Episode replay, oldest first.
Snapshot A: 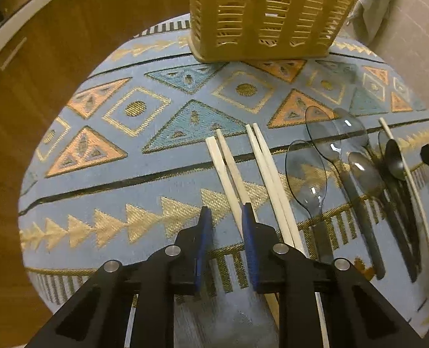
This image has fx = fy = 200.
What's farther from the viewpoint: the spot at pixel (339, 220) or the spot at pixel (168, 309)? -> The spot at pixel (339, 220).
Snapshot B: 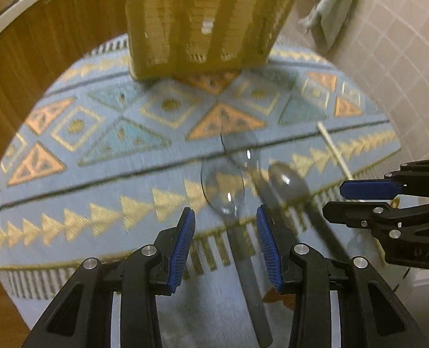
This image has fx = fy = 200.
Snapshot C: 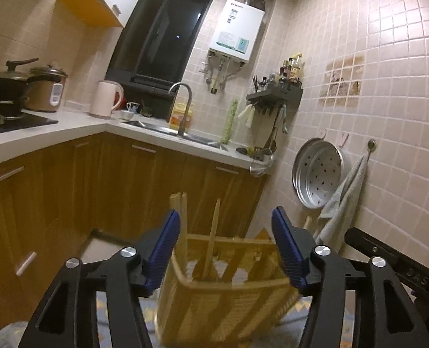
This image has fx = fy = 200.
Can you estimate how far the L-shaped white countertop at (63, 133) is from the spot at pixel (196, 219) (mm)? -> 929 mm.
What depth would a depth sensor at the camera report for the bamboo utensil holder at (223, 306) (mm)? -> 165 mm.
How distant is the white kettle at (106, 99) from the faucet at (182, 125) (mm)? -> 608 mm.
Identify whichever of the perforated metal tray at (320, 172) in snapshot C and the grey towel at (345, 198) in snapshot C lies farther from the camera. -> The perforated metal tray.
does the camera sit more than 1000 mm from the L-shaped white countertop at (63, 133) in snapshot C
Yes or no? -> No.
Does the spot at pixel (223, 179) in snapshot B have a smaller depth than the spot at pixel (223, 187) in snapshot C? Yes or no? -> Yes.
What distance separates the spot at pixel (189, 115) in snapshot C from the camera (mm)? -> 1555 mm.
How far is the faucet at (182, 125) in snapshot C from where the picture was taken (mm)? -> 1472 mm.
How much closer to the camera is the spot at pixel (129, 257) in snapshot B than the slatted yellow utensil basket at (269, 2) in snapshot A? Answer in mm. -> 51 mm.
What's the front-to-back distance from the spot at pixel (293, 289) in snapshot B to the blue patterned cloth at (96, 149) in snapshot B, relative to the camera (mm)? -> 96 mm.
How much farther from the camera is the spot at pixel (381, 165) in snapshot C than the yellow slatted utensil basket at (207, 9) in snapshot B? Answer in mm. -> 316 mm.
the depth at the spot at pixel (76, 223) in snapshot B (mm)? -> 133 mm.
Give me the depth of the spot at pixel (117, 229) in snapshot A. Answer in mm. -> 128 mm.
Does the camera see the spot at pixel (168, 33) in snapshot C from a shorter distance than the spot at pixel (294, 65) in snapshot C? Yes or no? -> No.
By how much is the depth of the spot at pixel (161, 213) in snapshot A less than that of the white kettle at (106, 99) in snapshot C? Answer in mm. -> 949 mm.
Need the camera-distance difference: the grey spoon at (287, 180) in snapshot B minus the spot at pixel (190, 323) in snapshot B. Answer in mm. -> 61 mm.
